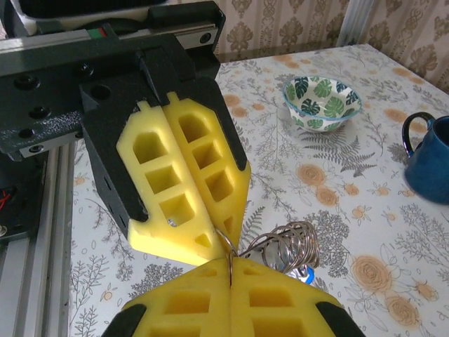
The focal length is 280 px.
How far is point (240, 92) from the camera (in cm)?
53.5
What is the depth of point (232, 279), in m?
0.074
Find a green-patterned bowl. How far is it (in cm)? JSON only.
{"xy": [321, 103], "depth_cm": 48.4}
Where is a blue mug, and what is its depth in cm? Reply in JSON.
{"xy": [428, 168], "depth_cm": 34.2}
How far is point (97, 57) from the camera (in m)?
0.088
